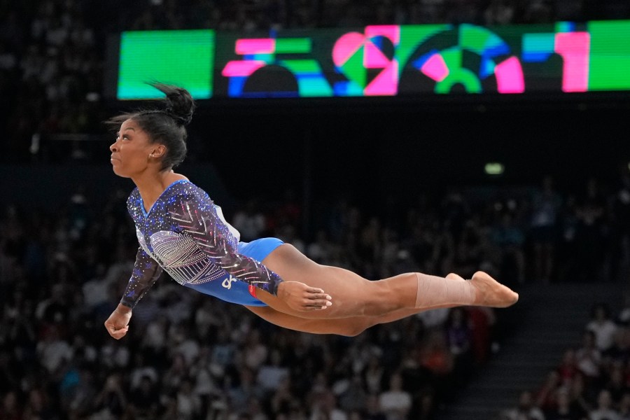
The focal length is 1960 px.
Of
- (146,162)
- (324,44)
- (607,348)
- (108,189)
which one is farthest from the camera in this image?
(108,189)

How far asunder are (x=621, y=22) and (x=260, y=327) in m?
5.39

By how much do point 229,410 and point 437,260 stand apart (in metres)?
3.60

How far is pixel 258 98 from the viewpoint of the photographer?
2402cm

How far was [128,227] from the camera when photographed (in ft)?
84.6

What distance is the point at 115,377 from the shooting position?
21.2 m

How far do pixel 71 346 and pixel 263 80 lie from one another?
4005 mm

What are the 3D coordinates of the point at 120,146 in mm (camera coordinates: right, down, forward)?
(-936, -305, 9453)

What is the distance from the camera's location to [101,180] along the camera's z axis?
29141 mm

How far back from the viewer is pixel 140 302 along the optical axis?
75.7ft

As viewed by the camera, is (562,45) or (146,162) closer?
(146,162)

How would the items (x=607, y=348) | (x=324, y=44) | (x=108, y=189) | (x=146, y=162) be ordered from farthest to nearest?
(x=108, y=189), (x=324, y=44), (x=607, y=348), (x=146, y=162)

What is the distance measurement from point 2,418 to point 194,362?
2.16 m

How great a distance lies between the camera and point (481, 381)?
21906mm

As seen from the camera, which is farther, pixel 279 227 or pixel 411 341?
pixel 279 227

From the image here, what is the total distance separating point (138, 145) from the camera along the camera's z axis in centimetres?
946

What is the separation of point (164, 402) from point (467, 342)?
3318mm

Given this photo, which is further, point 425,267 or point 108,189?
point 108,189

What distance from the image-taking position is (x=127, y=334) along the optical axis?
2255 cm

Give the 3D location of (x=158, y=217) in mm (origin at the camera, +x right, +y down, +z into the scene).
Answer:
(-748, 35, 9375)

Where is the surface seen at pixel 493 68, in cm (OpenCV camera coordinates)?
(209, -165, 2287)

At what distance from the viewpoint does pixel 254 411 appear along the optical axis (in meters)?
19.9

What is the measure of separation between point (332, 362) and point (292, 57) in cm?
441
